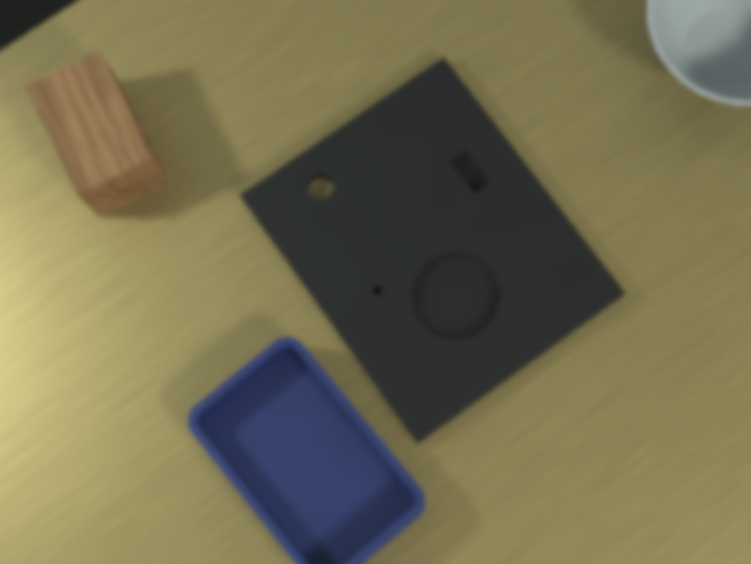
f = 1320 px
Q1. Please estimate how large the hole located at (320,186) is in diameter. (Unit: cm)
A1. 1.5 cm

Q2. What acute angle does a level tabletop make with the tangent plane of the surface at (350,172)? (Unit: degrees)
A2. 0°

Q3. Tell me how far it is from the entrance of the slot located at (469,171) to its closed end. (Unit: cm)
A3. 0.8 cm

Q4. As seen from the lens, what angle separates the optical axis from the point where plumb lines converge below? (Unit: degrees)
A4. 13°

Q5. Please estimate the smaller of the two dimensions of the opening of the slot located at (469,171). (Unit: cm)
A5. 1.1 cm

